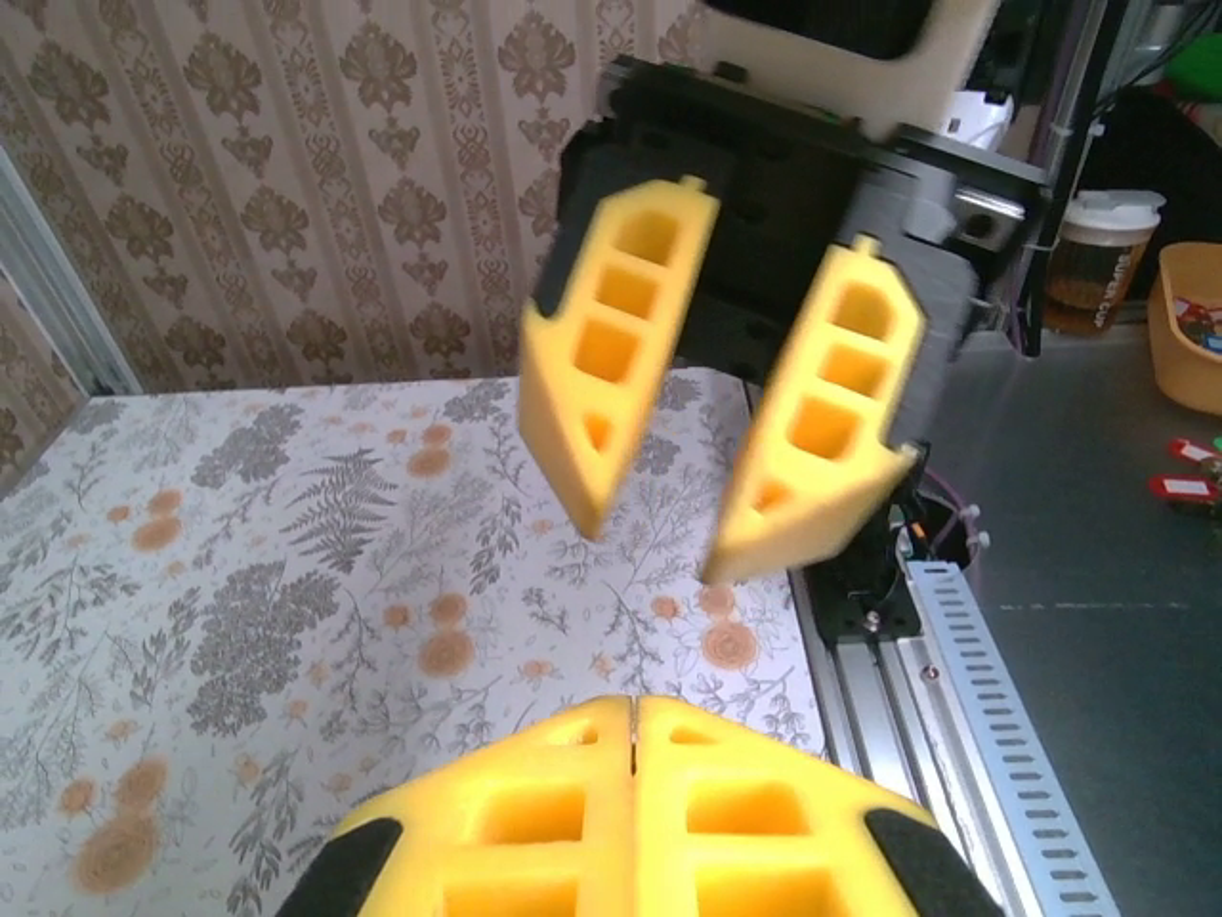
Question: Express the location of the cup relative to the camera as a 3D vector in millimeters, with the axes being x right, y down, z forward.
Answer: (480, -225, 717)

